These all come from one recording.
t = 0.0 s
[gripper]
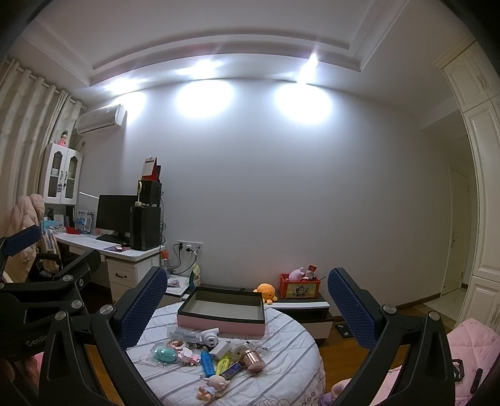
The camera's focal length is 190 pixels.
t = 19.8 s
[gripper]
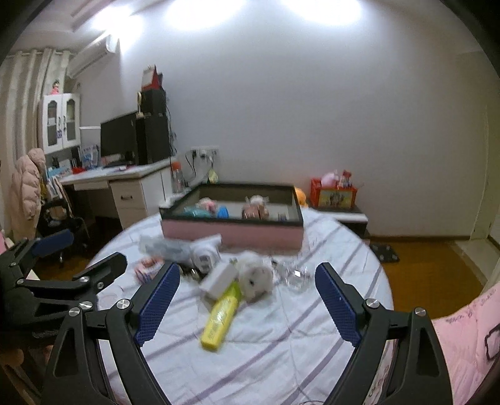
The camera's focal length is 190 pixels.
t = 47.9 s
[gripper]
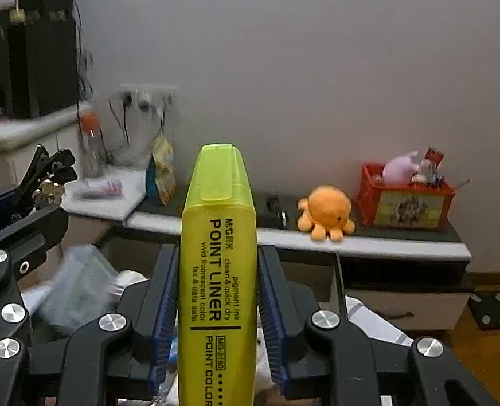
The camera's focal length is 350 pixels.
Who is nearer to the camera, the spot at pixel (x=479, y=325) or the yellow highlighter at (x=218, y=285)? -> Looking at the spot at pixel (x=479, y=325) and the yellow highlighter at (x=218, y=285), the camera sits closer to the yellow highlighter at (x=218, y=285).
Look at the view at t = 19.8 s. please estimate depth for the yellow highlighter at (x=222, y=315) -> The depth of the yellow highlighter at (x=222, y=315) is 0.21 metres.
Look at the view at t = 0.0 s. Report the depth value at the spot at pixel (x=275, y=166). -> The spot at pixel (x=275, y=166) appears at a camera distance of 1.73 metres.
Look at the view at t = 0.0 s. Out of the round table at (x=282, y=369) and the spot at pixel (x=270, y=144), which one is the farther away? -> Of the two, the round table at (x=282, y=369) and the spot at pixel (x=270, y=144), the farther is the spot at pixel (x=270, y=144).
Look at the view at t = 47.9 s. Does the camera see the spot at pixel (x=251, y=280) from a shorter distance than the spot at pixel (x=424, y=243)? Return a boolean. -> true
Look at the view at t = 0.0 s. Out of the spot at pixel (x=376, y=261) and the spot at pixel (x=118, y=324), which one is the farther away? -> Seen from the camera, of the spot at pixel (x=376, y=261) and the spot at pixel (x=118, y=324) the further one is the spot at pixel (x=376, y=261).
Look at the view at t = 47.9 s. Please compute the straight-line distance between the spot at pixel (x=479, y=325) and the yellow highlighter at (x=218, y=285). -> The real-world distance between the spot at pixel (x=479, y=325) and the yellow highlighter at (x=218, y=285) is approximately 1.61 metres.
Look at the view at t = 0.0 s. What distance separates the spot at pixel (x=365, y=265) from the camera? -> As far as I can tell, the spot at pixel (x=365, y=265) is 1.69 metres from the camera.
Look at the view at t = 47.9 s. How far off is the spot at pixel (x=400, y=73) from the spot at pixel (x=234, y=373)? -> The direct distance between the spot at pixel (x=234, y=373) and the spot at pixel (x=400, y=73) works out to 1.32 metres.
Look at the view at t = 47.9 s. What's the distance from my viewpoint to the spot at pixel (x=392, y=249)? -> In camera coordinates, the spot at pixel (x=392, y=249) has a depth of 1.07 metres.
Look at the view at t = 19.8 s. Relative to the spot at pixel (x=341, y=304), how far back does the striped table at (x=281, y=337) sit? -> The difference in camera distance, the striped table at (x=281, y=337) minus the spot at pixel (x=341, y=304), is 0.11 metres.
